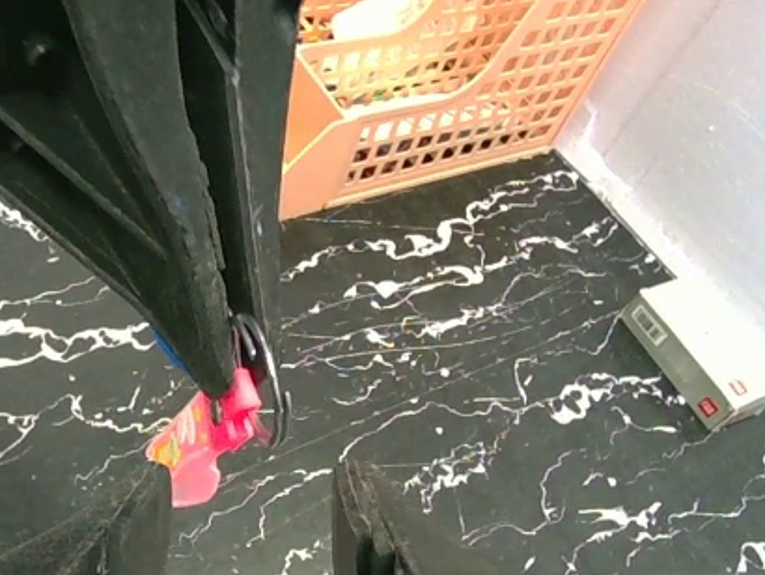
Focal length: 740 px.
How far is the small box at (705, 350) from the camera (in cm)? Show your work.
Physical size ≈ 11.8 cm
Endpoints: (654, 285), (754, 413)
Size in pixels = sqrt((754 - 654)^2 + (413 - 285)^2) = 162 px
Depth = focal length * physical size / size in pixels = 740 * 11.8 / 162 = 53.9 cm
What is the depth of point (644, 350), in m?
0.572
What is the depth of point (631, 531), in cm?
48.5
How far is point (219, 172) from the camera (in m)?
0.147
